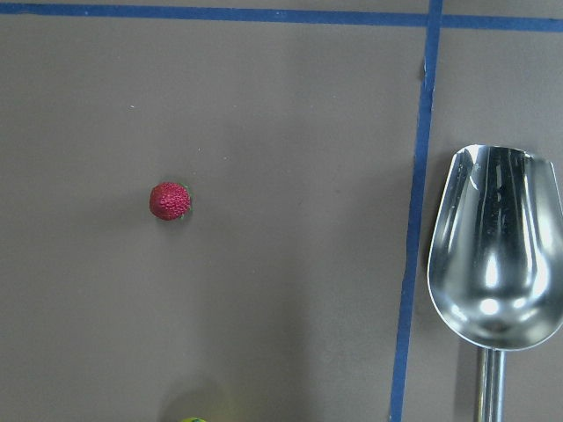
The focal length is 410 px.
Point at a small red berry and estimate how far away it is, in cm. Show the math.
Pixel: (170, 201)
Endpoints: (149, 201), (191, 201)
Span in the image = 191 - 149 = 42 px
Actual span ~ 3.3 cm
Depth = focal length * actual span / span in the image = 410 * 3.3 / 42 = 32.2 cm
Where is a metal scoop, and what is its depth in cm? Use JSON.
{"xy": [497, 246], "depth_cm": 30.1}
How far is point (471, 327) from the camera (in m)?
0.29
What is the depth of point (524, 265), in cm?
29.5
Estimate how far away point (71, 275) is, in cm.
35.7
